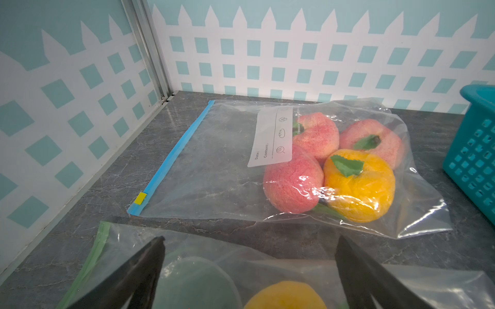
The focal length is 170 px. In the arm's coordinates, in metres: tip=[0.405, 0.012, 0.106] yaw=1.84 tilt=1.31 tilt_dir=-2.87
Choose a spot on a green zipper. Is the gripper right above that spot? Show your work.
Green zipper: pixel (90, 262)
Going straight down, the gripper lands at: (250, 290)
Gap right in the picture: about -0.161 m
Gap up in the picture: about 0.023 m
Picture right, in the arm's axes = (cos(yaw), sin(yaw)) = (cos(1.84), sin(1.84)) = (-0.266, 0.964)
Picture up, in the arm's axes = (-sin(yaw), cos(yaw)) = (-0.964, -0.266)
Move = gap right * picture right + gap up * picture up = -0.161 * (-0.266, 0.964) + 0.023 * (-0.964, -0.266) = (0.021, -0.161) m
Target = tip + move = (0.405, 0.012) + (0.021, -0.161) = (0.426, -0.149) m
Distance to move = sqrt(0.021^2 + (-0.161)^2) = 0.162 m
Lined up (within 0.02 m)? 0.162 >= 0.02, so no
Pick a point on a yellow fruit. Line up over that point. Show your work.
Yellow fruit: pixel (283, 296)
Going straight down, the gripper lands at: (250, 290)
Gap right in the picture: about 0.024 m
Gap up in the picture: about -0.012 m
Picture right, in the arm's axes = (cos(yaw), sin(yaw)) = (cos(1.84), sin(1.84)) = (-0.266, 0.964)
Picture up, in the arm's axes = (-sin(yaw), cos(yaw)) = (-0.964, -0.266)
Move = gap right * picture right + gap up * picture up = 0.024 * (-0.266, 0.964) + (-0.012) * (-0.964, -0.266) = (0.005, 0.026) m
Target = tip + move = (0.405, 0.012) + (0.005, 0.026) = (0.410, 0.038) m
Distance to move = sqrt(0.005^2 + 0.026^2) = 0.026 m
Lined up before moving (within 0.02 m)? 0.026 >= 0.02, so no
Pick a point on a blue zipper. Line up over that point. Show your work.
Blue zipper: pixel (171, 158)
Going straight down, the gripper lands at: (250, 290)
Gap right in the picture: about -0.120 m
Gap up in the picture: about 0.153 m
Picture right, in the arm's axes = (cos(yaw), sin(yaw)) = (cos(1.84), sin(1.84)) = (-0.266, 0.964)
Picture up, in the arm's axes = (-sin(yaw), cos(yaw)) = (-0.964, -0.266)
Move = gap right * picture right + gap up * picture up = -0.120 * (-0.266, 0.964) + 0.153 * (-0.964, -0.266) = (-0.116, -0.156) m
Target = tip + move = (0.405, 0.012) + (-0.116, -0.156) = (0.289, -0.144) m
Distance to move = sqrt((-0.116)^2 + (-0.156)^2) = 0.194 m
Lined up before moving (within 0.02 m)? 0.194 >= 0.02, so no
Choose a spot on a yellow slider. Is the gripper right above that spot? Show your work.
Yellow slider: pixel (140, 198)
Going straight down, the gripper lands at: (250, 290)
Gap right in the picture: about -0.137 m
Gap up in the picture: about 0.087 m
Picture right, in the arm's axes = (cos(yaw), sin(yaw)) = (cos(1.84), sin(1.84)) = (-0.266, 0.964)
Picture up, in the arm's axes = (-sin(yaw), cos(yaw)) = (-0.964, -0.266)
Move = gap right * picture right + gap up * picture up = -0.137 * (-0.266, 0.964) + 0.087 * (-0.964, -0.266) = (-0.047, -0.155) m
Target = tip + move = (0.405, 0.012) + (-0.047, -0.155) = (0.358, -0.143) m
Distance to move = sqrt((-0.047)^2 + (-0.155)^2) = 0.162 m
Lined up (within 0.02 m)? 0.162 >= 0.02, so no
